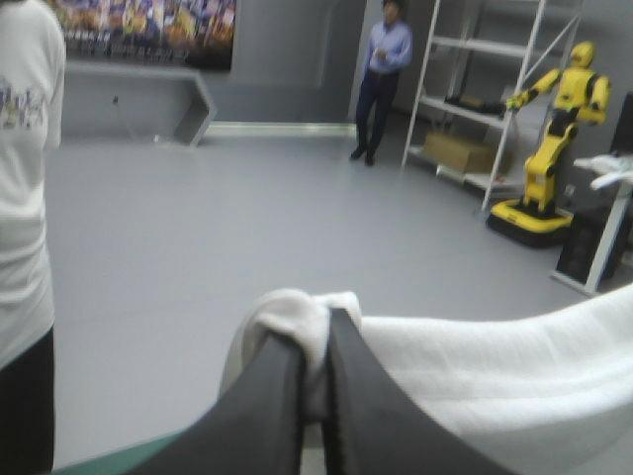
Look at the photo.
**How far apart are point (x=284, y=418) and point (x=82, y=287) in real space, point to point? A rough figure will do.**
roughly 273cm

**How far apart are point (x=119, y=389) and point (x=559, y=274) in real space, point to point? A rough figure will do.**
roughly 271cm

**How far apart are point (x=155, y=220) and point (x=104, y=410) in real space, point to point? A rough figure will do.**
roughly 168cm

